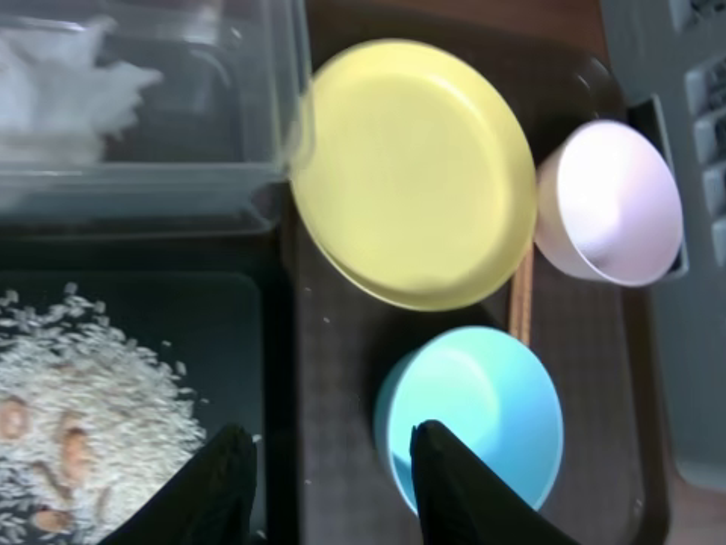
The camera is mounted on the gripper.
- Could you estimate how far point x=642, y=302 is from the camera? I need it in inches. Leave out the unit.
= 16.3
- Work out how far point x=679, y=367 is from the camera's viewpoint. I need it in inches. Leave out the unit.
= 16.0
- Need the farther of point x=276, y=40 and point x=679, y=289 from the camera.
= point x=679, y=289
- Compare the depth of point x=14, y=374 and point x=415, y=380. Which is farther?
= point x=415, y=380
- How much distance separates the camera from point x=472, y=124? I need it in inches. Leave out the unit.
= 14.5
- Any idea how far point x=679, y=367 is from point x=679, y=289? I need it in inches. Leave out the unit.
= 2.4
